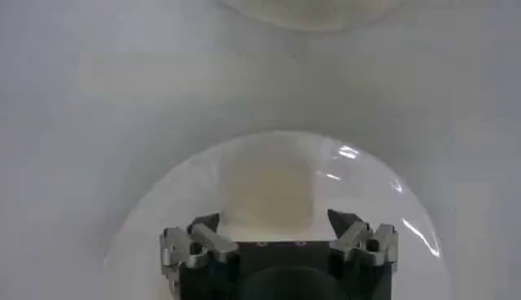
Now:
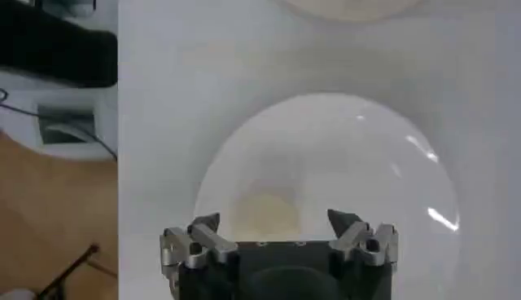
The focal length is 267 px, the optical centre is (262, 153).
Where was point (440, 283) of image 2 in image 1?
out of view
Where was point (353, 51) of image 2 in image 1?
[317, 68]
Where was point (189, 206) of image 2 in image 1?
[96, 286]
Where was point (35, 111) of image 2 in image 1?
out of view
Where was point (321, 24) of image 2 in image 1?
[273, 31]
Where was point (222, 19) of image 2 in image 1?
[136, 22]
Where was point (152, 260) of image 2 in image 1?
out of view
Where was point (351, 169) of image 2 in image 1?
[315, 225]
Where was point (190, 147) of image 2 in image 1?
[95, 204]
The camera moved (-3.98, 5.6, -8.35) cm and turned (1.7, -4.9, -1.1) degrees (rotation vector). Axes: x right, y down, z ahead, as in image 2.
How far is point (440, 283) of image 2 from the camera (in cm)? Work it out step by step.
Same point in image 1: out of view, so can't triangulate
Estimated depth: about 32.3 cm
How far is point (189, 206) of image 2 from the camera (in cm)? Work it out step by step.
Same point in image 1: (96, 286)
Lens distortion: small
With the camera's turn undone = (96, 286) rotated by (-1.7, 4.9, 1.1) degrees = (122, 286)
Shift in y = 286 - 206 = 80 px
Pixels from centre = 286 - 153 = 133 px
Depth = (focal length * move down - pixels from centre * move ahead) / shift = (267 * 5.6 - 133 * (-8.35)) / 80 = (1495.2 - (-1110.55)) / 80 = 2605.75 / 80 = 32.6 cm
